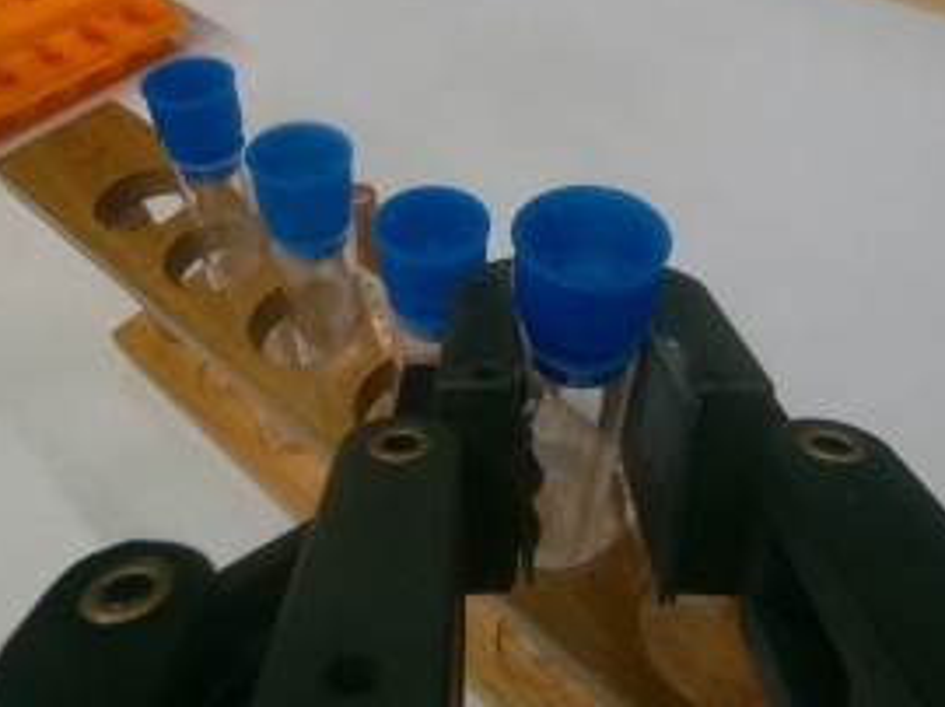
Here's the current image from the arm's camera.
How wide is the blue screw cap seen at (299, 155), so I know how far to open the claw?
approx. 0.014 meters
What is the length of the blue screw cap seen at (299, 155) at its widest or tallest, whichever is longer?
approx. 0.021 meters
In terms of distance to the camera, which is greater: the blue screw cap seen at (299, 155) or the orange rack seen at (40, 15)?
the orange rack
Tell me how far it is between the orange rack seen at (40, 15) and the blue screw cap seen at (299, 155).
approx. 0.273 meters
